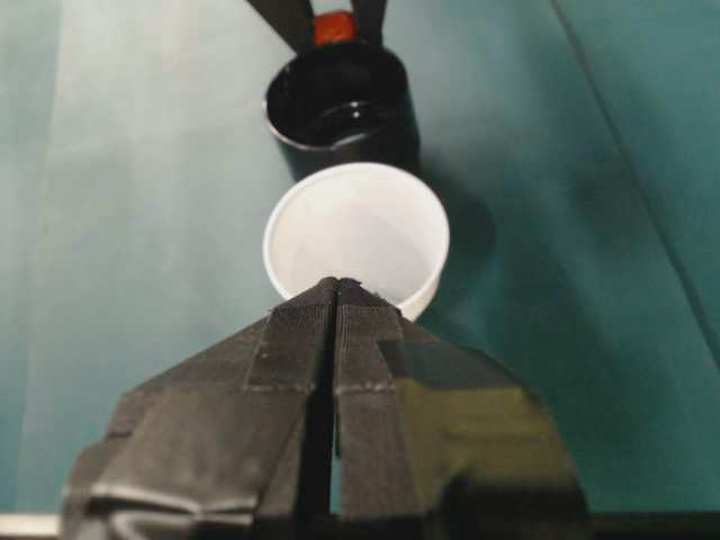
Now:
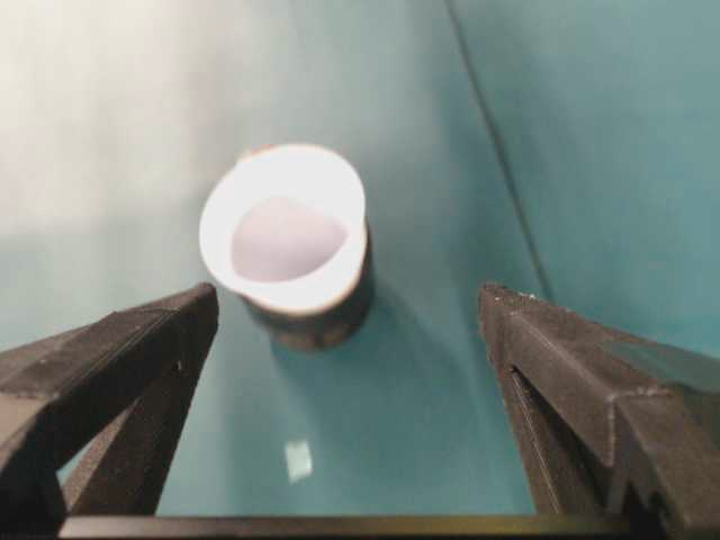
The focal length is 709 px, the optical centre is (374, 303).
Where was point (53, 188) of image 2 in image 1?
[142, 110]
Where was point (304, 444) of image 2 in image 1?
hidden
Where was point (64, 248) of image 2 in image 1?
[150, 157]
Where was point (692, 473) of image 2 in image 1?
on the gripper
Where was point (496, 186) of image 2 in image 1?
[573, 77]
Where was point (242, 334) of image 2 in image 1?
hidden
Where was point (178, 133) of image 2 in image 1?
[259, 57]
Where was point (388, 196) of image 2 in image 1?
[463, 93]
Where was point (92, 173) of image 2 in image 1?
[179, 95]
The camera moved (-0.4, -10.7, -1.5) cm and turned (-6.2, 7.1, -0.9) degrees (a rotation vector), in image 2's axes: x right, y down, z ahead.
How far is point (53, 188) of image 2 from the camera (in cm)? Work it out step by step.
In image 1: (142, 110)
Lens distortion: small
With the camera's turn undone = (142, 110) rotated by (6.2, -7.1, 0.9) degrees = (33, 7)
Disparity in y = 7 − 188 = -181 px
Pixels from centre = 7 − 303 = -296 px
Depth = (focal length × move down − pixels from centre × move ahead) ÷ disparity = (709 × (-10.7) − (-296) × (-1.5)) ÷ (-181) = (-7586.3 − 444) ÷ (-181) = -8030.3 ÷ (-181) = 44.4 cm
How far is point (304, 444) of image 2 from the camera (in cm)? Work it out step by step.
In image 1: hidden, so can't triangulate
Estimated depth ≈ 36.7 cm
